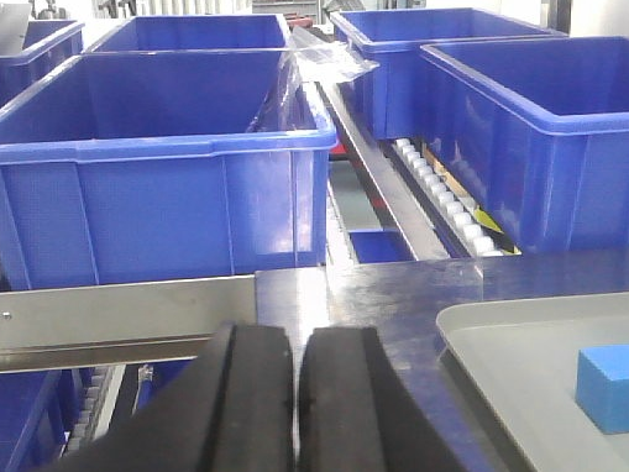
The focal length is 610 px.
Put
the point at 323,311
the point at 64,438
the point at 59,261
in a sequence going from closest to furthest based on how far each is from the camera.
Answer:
the point at 323,311 → the point at 59,261 → the point at 64,438

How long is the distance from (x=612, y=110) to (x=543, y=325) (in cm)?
70.6

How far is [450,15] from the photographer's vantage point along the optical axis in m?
1.40

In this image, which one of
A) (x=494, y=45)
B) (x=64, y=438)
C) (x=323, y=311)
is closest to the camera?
(x=323, y=311)

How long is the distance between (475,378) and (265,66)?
0.70 m

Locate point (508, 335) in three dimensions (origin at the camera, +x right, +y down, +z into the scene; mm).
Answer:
(141, 72, 458)

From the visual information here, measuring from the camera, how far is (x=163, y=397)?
9.0cm

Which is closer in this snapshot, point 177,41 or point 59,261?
point 59,261

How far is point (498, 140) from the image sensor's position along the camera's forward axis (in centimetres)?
71.5

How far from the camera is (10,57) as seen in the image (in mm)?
954

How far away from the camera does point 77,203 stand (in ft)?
1.85

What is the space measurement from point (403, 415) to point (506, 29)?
1278 millimetres

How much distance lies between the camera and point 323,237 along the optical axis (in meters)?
0.63

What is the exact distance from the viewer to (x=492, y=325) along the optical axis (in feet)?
1.54

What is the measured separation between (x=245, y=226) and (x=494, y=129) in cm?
32.6

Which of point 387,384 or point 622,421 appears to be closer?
point 387,384

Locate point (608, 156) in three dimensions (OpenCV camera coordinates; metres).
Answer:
(0.281, -0.077, 0.606)

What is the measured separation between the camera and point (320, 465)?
7.8 centimetres

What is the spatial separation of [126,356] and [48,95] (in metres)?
0.36

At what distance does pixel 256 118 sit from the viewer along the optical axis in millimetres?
974

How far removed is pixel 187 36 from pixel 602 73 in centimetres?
83.6

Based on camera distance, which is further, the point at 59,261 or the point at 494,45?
the point at 494,45

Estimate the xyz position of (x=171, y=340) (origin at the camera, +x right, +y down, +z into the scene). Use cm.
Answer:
(-14.8, 10.8, 62.7)
